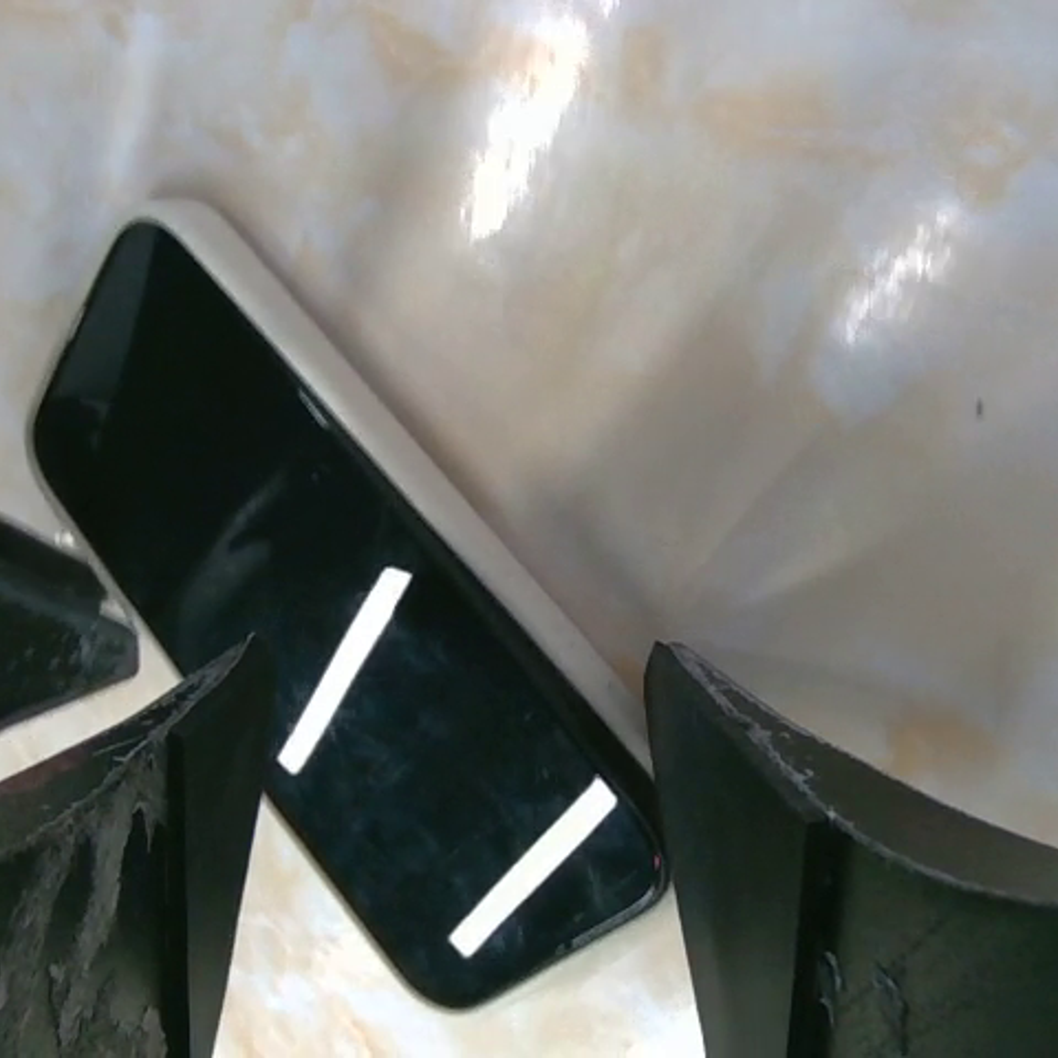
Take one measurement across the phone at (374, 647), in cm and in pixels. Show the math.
Real size ≈ 14.6 cm
Edge pixels: (98, 279), (591, 937)
Apparent size = √((591 - 98)² + (937 - 279)²) = 822 px
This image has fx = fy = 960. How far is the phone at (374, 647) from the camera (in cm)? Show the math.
Distance from the camera = focal length · real size / apparent size = 960 · 14.6 / 822 = 17.1 cm
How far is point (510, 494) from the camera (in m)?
0.159
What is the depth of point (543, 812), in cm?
15.7
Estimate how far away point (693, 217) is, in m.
0.132
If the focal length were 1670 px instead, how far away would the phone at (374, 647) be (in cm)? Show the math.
Distance from the camera = focal length · real size / apparent size = 1670 · 14.6 / 822 = 29.7 cm
